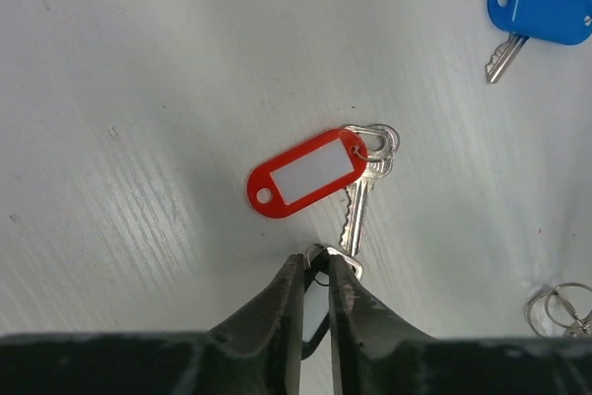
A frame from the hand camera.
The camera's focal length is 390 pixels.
[request] To find the blue-tagged key near (537, 7) in a copy of this photo flipped top-to-bottom, should you look on the right or left?
[A] right [B] left
[reply] A
[request] Suppose I rotate this shot 90° clockwise to make it portrait. Will the blue-tagged key near (537, 7) sit lower or higher in the frame than the red-tagged key near (329, 162)?
[A] higher [B] lower
[reply] B
